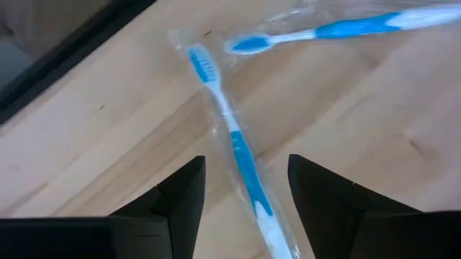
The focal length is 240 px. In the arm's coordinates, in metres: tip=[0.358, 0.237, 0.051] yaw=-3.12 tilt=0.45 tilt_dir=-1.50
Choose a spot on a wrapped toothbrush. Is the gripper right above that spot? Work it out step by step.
Wrapped toothbrush: pixel (238, 147)
Going straight down, the gripper lands at: (246, 161)
Gap right in the image ≈ -0.006 m
Gap up in the image ≈ 0.010 m
Image right, in the arm's axes = (cos(yaw), sin(yaw)) = (cos(-3.12), sin(-3.12)) = (-1.000, -0.022)
Image up, in the arm's axes = (-sin(yaw), cos(yaw)) = (0.022, -1.000)
Move = gap right × image right + gap up × image up = -0.006 × (-1.000, -0.022) + 0.010 × (0.022, -1.000) = (0.006, -0.010) m
Goal = tip + move = (0.358, 0.237) + (0.006, -0.010) = (0.364, 0.227) m
Distance to move = √(0.006² + (-0.010)²) = 0.012 m
Lined up (within 0.02 m)? 0.012 < 0.02, so yes
